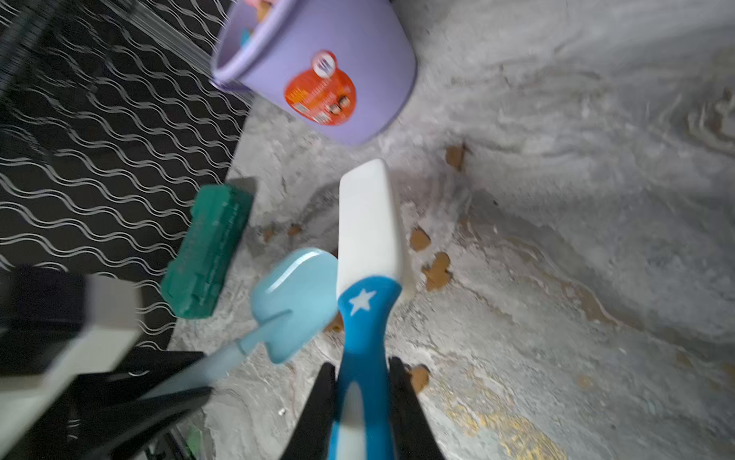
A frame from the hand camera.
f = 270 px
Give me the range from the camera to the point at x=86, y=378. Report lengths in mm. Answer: The point at x=86, y=378 sits about 159 mm away.
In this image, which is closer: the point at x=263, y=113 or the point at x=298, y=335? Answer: Should be the point at x=298, y=335.
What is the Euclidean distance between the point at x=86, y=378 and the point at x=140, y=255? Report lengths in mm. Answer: They're about 569 mm apart.
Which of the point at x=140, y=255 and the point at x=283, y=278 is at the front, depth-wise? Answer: The point at x=283, y=278 is closer.
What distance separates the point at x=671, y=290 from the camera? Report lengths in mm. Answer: The camera is 162 mm from the point at x=671, y=290.
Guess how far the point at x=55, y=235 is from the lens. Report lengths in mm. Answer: Around 507 mm.
